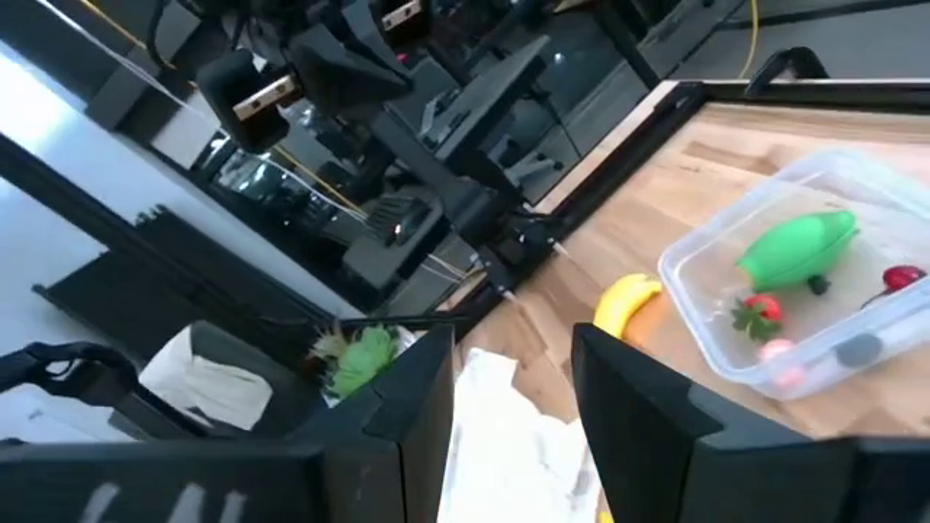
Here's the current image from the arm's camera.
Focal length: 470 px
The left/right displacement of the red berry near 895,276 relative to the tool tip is 28 cm right.
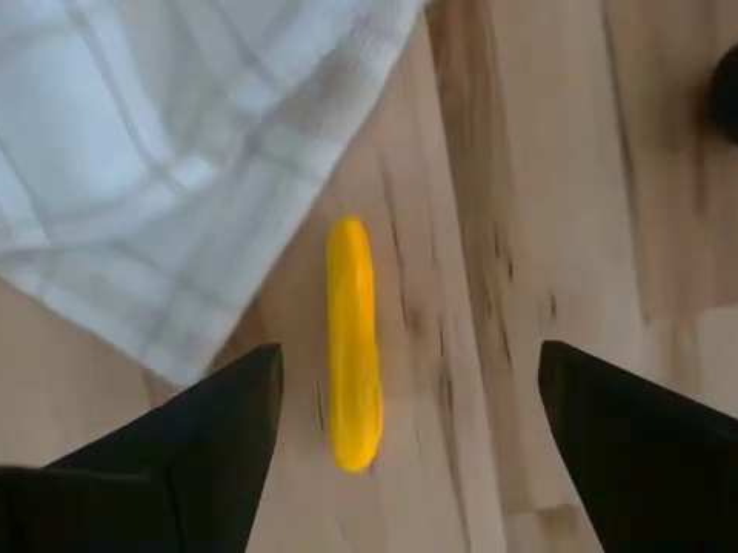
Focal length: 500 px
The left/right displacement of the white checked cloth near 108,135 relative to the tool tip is 7 cm left.
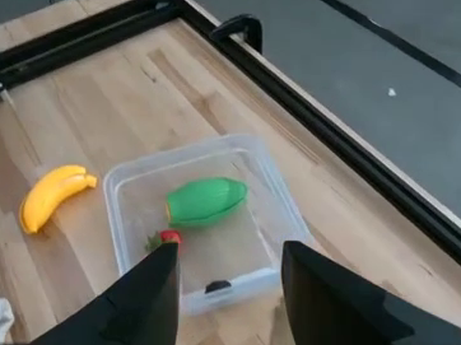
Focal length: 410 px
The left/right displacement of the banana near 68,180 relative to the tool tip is 16 cm left.
